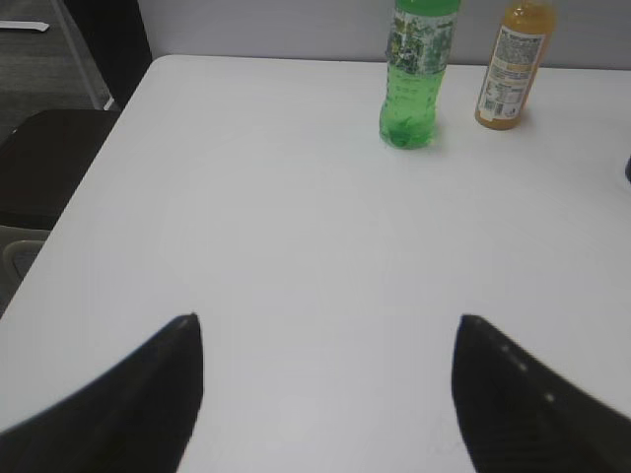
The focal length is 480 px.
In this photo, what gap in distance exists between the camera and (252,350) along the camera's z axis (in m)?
0.387

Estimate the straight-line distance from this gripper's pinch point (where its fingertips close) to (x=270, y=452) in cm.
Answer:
25.1

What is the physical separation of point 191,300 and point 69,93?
1928 millimetres

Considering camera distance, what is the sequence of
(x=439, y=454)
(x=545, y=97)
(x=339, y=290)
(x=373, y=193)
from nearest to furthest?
(x=439, y=454)
(x=339, y=290)
(x=373, y=193)
(x=545, y=97)

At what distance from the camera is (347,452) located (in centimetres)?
33.4

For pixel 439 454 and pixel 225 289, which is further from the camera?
pixel 225 289

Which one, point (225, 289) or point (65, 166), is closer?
point (225, 289)

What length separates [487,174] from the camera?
0.537 meters

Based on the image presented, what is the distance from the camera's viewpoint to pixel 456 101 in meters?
0.638

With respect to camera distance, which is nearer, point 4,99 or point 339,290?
point 339,290

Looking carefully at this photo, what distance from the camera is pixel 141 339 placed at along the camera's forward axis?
39.4cm

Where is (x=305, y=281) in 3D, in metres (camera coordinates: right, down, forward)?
(-0.012, 0.053, 0.435)

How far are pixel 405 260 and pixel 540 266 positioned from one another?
123 mm

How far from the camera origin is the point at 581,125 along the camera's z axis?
0.600 meters

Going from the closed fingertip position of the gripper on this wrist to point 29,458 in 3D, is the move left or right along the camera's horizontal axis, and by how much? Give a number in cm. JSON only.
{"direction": "left", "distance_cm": 3.9}

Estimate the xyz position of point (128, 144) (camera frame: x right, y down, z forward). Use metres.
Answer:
(-0.223, -0.092, 0.573)

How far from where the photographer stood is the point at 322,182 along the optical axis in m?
0.527

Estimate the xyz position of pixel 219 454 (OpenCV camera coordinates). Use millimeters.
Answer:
(-68, 159, 334)

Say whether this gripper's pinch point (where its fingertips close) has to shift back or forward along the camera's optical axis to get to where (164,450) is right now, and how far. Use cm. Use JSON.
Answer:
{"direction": "back", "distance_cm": 2.5}

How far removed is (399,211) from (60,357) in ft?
1.081

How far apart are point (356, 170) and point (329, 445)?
29.7 cm

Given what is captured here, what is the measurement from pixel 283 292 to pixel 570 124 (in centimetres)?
42.5

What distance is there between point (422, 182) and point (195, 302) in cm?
26.9

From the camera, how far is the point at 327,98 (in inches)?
25.32

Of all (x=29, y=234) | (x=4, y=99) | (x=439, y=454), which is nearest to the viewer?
(x=439, y=454)

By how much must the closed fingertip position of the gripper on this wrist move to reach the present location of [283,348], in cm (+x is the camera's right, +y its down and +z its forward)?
(-3.0, 6.8, 26.9)

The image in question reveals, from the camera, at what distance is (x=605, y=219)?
1.607 ft
